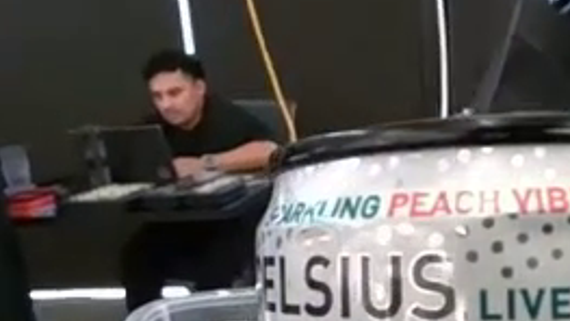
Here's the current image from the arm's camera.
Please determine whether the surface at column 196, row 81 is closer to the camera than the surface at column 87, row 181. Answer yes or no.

No.

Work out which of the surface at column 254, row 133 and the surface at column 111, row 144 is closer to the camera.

The surface at column 111, row 144.

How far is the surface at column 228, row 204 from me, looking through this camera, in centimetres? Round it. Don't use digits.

Two hundred five centimetres.

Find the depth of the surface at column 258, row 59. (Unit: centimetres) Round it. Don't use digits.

Three hundred eight centimetres.

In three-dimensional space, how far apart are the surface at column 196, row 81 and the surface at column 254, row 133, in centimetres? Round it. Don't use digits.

Twenty-eight centimetres.

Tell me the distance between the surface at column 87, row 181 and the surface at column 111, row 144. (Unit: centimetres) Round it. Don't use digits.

Fourteen centimetres.

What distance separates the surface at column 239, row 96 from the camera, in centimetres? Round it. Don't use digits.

Three hundred eleven centimetres.

